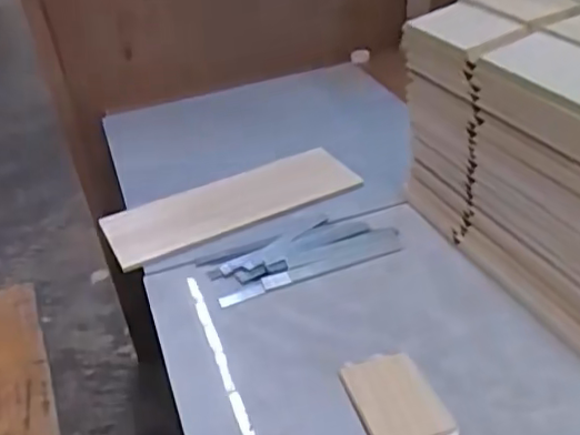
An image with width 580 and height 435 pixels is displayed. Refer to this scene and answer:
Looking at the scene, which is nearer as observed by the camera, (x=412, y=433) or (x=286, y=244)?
(x=412, y=433)

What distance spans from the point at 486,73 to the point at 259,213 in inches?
11.73

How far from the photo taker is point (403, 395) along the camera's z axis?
477mm

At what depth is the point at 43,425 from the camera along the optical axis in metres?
0.815

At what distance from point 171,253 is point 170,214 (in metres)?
0.061

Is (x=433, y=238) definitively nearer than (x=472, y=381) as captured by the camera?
No

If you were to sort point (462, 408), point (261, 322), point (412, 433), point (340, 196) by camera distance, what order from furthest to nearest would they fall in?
point (340, 196) > point (261, 322) > point (462, 408) > point (412, 433)

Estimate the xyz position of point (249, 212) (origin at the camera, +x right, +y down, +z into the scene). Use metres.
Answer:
(-0.044, -0.005, 0.706)

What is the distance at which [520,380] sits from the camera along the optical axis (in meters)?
0.514

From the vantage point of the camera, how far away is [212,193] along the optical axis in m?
0.731

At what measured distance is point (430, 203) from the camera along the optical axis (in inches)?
26.96

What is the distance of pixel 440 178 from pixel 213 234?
0.241m

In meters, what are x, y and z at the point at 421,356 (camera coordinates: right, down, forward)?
(0.107, 0.114, 0.536)

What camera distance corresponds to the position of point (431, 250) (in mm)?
640

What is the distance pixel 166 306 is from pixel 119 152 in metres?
0.398

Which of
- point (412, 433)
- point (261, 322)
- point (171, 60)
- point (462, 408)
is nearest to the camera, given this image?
point (412, 433)

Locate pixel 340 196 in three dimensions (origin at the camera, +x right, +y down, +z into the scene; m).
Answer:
(0.056, -0.022, 0.726)

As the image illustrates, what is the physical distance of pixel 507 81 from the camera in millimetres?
481

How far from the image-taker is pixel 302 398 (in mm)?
507

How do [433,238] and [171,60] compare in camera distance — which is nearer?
[433,238]

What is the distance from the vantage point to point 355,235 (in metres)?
0.662

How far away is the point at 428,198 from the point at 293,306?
19.8 cm

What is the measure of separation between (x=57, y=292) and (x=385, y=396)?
4.598 feet
